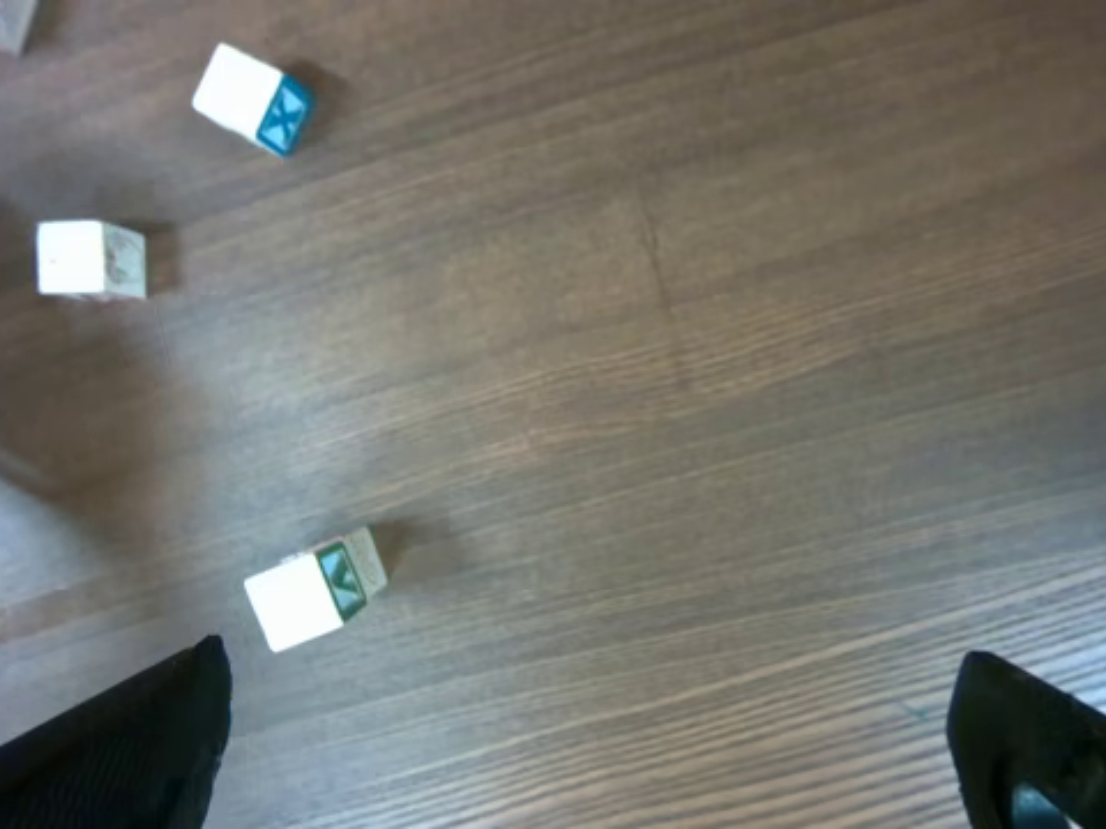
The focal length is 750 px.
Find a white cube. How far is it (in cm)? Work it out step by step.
Location: (93, 252)
Edge pixels: (92, 222), (92, 298)
Size in pixels = 298 - 222 = 76 px
Physical size ≈ 3.2 cm
Depth = focal length · physical size / size in pixels = 750 · 3.2 / 76 = 31.6 cm
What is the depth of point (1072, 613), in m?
0.325
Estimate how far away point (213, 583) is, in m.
0.346
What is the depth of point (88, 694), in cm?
35.1
